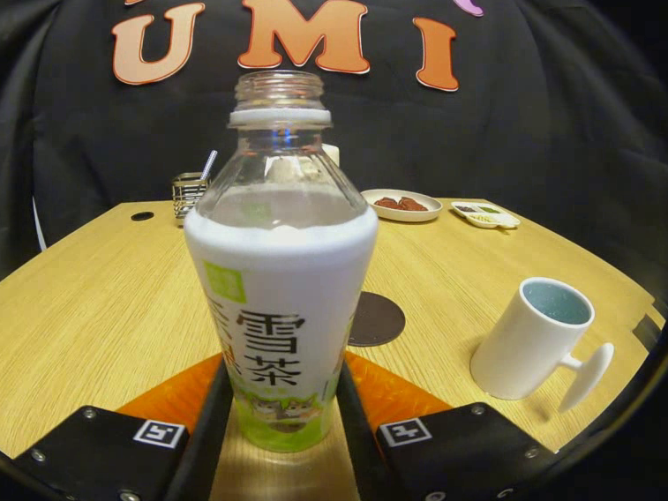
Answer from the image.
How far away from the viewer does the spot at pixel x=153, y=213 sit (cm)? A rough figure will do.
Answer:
57 cm.
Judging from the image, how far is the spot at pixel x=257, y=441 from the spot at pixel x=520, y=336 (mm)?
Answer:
204 mm.
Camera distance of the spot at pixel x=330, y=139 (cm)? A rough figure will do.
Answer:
71 cm.
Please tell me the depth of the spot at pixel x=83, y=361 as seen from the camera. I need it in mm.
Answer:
174 mm.
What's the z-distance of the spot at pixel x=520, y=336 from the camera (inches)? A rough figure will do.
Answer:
7 in.
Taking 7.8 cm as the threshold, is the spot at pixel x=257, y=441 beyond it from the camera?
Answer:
Yep.
